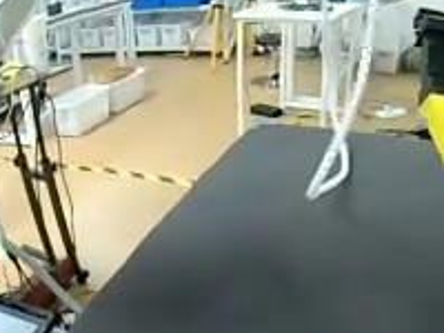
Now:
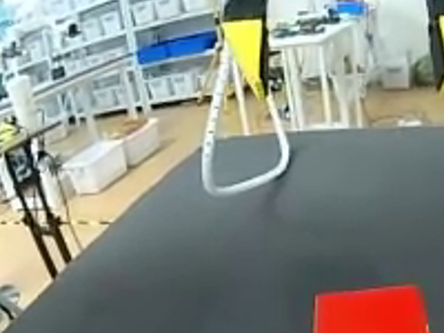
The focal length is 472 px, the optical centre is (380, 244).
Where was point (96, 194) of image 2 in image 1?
[77, 137]
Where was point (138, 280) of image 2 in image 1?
[230, 267]
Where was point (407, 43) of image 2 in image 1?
[401, 30]
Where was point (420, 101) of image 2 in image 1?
[406, 88]
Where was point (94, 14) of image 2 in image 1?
out of view
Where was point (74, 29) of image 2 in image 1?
out of view
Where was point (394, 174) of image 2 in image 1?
out of view
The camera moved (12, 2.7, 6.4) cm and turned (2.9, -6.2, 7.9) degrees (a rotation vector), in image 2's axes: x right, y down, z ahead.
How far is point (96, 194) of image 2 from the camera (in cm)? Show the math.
Same point in image 1: (77, 137)
Lens distortion: too large to triangulate
Depth by eye ≈ 258.6 cm
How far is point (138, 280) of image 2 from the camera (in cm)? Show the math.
Same point in image 1: (230, 267)
Lens distortion: too large to triangulate
Depth by eye ≈ 36.4 cm
